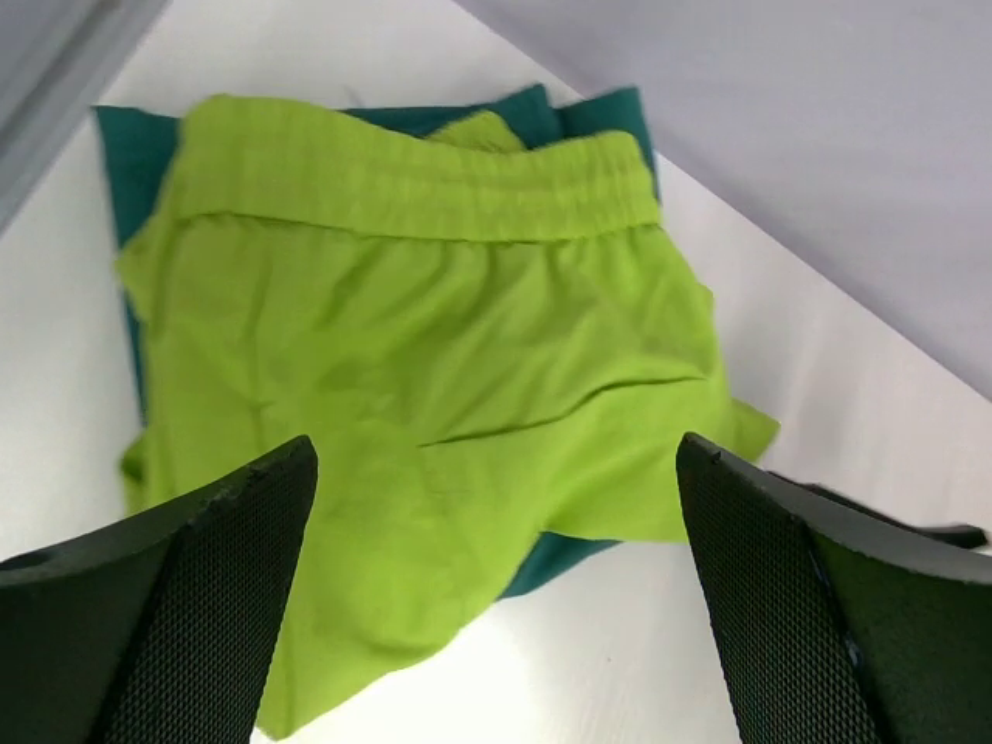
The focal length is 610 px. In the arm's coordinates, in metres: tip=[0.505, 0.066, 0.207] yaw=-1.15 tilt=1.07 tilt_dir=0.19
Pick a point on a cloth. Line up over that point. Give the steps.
Cloth: pixel (481, 326)
Spot straight below the gripper: (378, 443)
Error right in the picture ~ 0.042 m
Error up in the picture ~ 0.051 m
Picture right, in the arm's axes = (cos(yaw), sin(yaw)) = (cos(-1.15), sin(-1.15)) = (0.408, -0.913)
Picture up, in the arm's axes = (-sin(yaw), cos(yaw)) = (0.913, 0.408)
Move = error right * picture right + error up * picture up = 0.042 * (0.408, -0.913) + 0.051 * (0.913, 0.408) = (0.064, -0.018) m
Goal = tip + move = (0.505, 0.066) + (0.064, -0.018) = (0.569, 0.048) m
Length of the move = sqrt(0.064**2 + (-0.018)**2) = 0.066 m
Lined up already (within 0.02 m)? 0.066 >= 0.02, so no
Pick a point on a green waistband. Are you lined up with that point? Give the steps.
Green waistband: pixel (270, 158)
Spot straight below the gripper: (378, 443)
Error right in the picture ~ -0.049 m
Error up in the picture ~ 0.109 m
Picture right, in the arm's axes = (cos(yaw), sin(yaw)) = (cos(-1.15), sin(-1.15)) = (0.408, -0.913)
Picture up, in the arm's axes = (-sin(yaw), cos(yaw)) = (0.913, 0.408)
Move = error right * picture right + error up * picture up = -0.049 * (0.408, -0.913) + 0.109 * (0.913, 0.408) = (0.080, 0.089) m
Goal = tip + move = (0.505, 0.066) + (0.080, 0.089) = (0.585, 0.155) m
Length of the move = sqrt(0.080**2 + 0.089**2) = 0.120 m
Lined up (within 0.02 m)? 0.120 >= 0.02, so no
